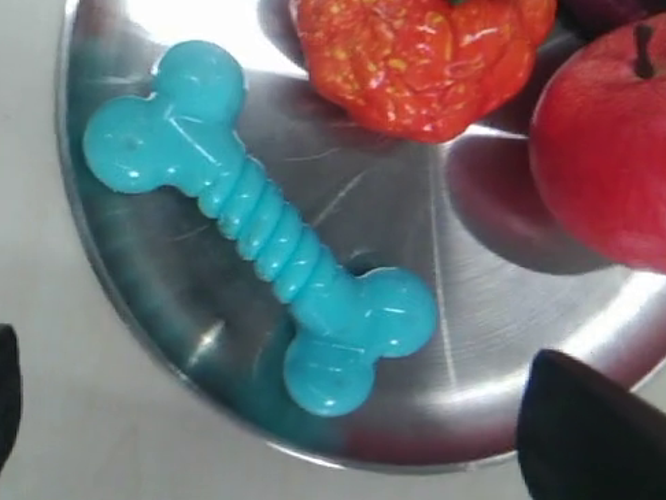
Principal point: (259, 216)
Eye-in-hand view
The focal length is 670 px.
I need the 3D location of the red apple in the camera's coordinate frame (x right, y down, z forward). What is it in inches? -> (4.1, -1.1, 7.9)
